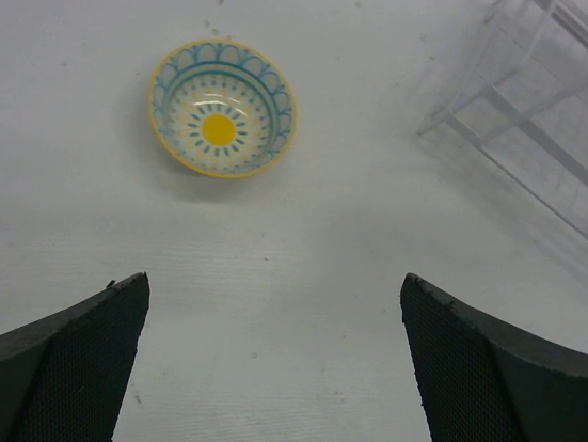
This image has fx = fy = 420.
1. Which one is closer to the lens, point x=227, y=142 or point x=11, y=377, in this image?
Point x=11, y=377, it seems.
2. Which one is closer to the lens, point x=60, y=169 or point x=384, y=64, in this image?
Point x=60, y=169, it seems.
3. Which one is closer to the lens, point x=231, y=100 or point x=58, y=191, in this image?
Point x=58, y=191, it seems.
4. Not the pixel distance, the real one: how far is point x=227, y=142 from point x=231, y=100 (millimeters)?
That's roughly 41 millimeters.
